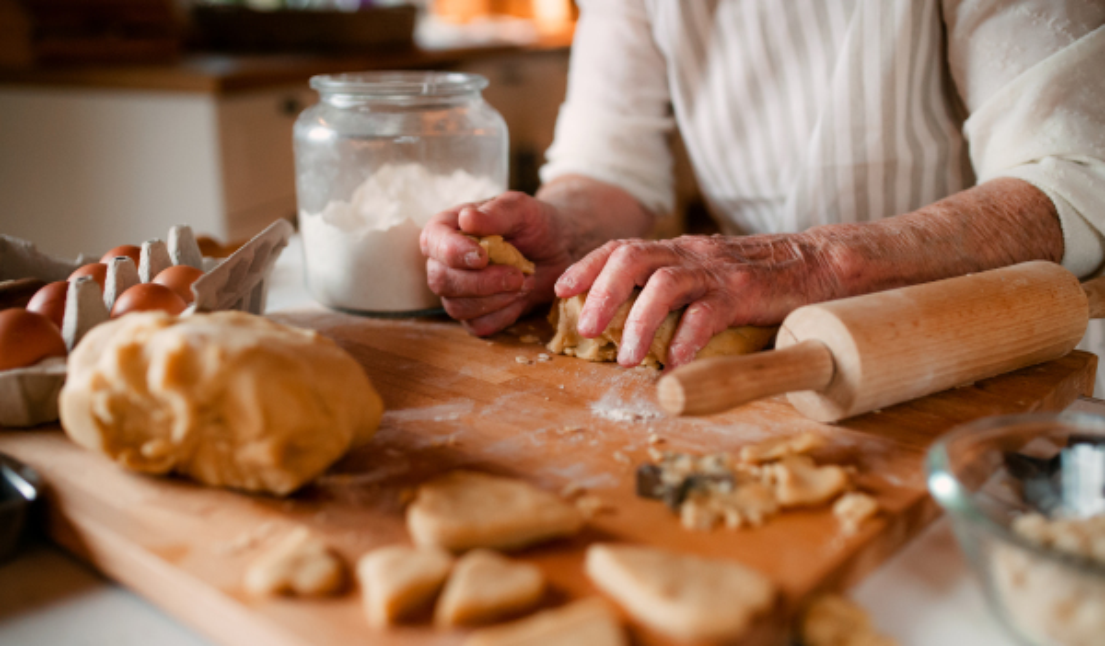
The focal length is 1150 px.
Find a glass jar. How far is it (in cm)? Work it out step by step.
Location: (389, 179)
Endpoints: (328, 306), (441, 72)
Size in the image = sqrt((441 - 328)^2 + (306 - 72)^2) = 260 px
True size: about 20.2 cm
Distance from the camera = focal length * true size / size in the image = 1150 * 20.2 / 260 = 89.3 cm
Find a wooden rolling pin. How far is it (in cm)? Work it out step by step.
Location: (897, 343)
Endpoints: (662, 398), (1104, 295)
Size in the image = sqrt((1104 - 662)^2 + (398 - 295)^2) = 454 px
True size: about 26.9 cm
Distance from the camera = focal length * true size / size in the image = 1150 * 26.9 / 454 = 68.1 cm
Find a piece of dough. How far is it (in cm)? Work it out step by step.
Location: (218, 400)
Endpoints: (67, 385), (380, 415)
Size in the image = sqrt((380 - 67)^2 + (415 - 385)^2) = 314 px
True size: about 16.0 cm
Distance from the camera = focal length * true size / size in the image = 1150 * 16.0 / 314 = 58.6 cm
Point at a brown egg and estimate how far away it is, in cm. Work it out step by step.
Location: (148, 300)
Endpoints: (111, 308), (181, 299)
Size in the image = sqrt((181 - 111)^2 + (308 - 299)^2) = 71 px
True size: about 4.4 cm
Distance from the camera = focal length * true size / size in the image = 1150 * 4.4 / 71 = 71.3 cm
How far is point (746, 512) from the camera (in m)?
0.577
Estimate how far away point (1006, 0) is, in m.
0.861
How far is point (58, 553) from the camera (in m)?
0.597
